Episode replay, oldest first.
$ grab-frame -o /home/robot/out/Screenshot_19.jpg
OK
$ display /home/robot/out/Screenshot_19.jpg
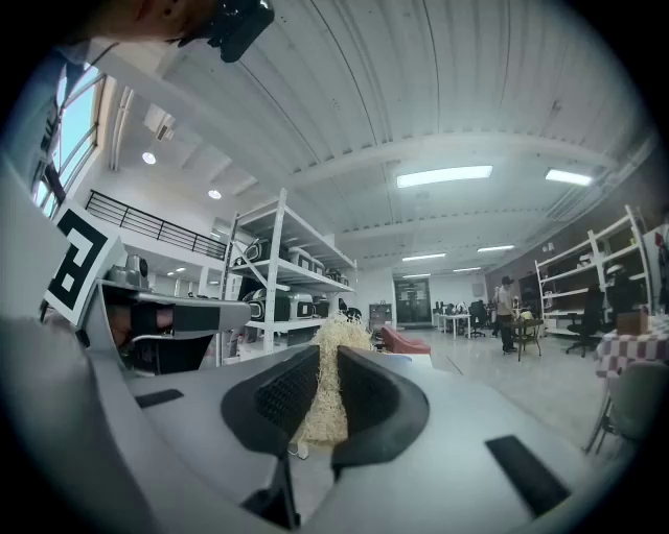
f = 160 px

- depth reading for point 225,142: 1.27 m
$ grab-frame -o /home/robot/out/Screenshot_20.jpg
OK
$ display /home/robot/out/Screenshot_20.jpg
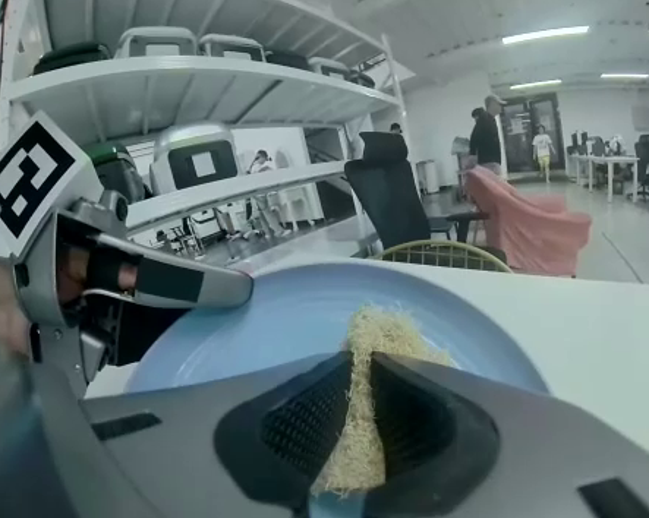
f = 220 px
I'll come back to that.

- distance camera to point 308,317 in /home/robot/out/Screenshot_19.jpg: 1.55 m
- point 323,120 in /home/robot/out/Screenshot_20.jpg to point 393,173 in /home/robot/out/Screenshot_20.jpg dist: 0.89 m
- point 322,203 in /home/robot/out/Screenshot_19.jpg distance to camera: 2.71 m
